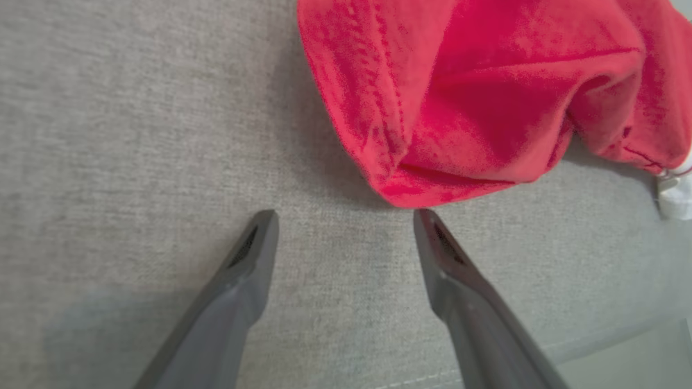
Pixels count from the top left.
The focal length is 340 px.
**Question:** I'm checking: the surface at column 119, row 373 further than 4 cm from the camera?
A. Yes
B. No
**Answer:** A

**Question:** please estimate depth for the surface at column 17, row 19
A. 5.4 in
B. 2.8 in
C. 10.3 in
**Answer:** B

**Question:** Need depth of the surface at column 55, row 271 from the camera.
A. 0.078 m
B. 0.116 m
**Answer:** A

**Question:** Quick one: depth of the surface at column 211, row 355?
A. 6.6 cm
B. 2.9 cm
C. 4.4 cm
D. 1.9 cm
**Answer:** A

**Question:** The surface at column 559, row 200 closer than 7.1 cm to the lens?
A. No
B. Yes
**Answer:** A

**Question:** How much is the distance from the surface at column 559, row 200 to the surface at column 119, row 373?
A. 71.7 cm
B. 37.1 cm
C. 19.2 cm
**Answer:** C

